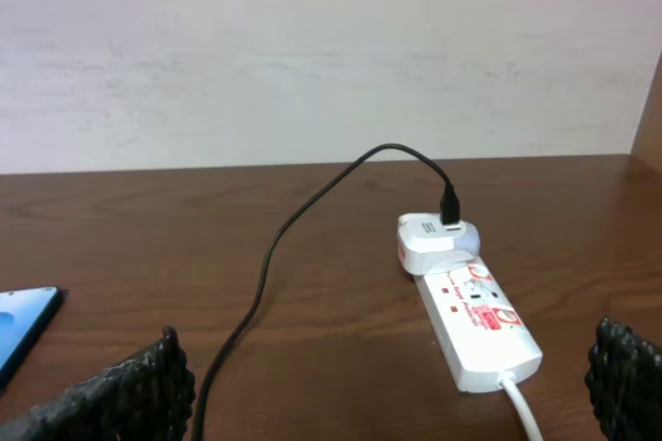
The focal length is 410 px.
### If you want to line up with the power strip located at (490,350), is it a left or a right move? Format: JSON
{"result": "right"}

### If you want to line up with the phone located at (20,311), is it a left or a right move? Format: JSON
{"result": "left"}

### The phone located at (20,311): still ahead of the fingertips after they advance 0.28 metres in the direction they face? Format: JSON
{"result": false}

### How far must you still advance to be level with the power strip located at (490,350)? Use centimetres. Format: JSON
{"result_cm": 15.3}

